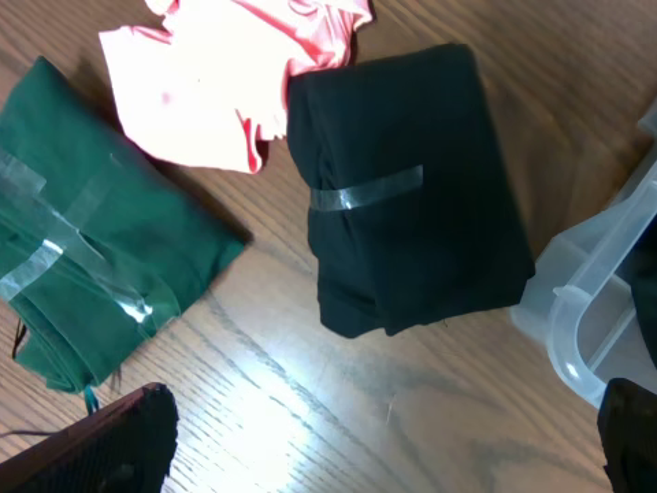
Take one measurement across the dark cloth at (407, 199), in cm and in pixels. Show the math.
Physical span: about 16.4 cm
Opposite edges: (379, 60), (433, 320)
Span in the image = sqrt((433 - 379)^2 + (320 - 60)^2) = 266 px
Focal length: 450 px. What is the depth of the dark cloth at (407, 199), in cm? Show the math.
Depth = focal length * physical span / span in the image = 450 * 16.4 / 266 = 27.7 cm
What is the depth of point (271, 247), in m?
0.312
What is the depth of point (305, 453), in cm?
30.4
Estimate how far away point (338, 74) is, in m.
0.271
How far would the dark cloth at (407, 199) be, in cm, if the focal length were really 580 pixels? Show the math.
Depth = focal length * physical span / span in the image = 580 * 16.4 / 266 = 35.8 cm
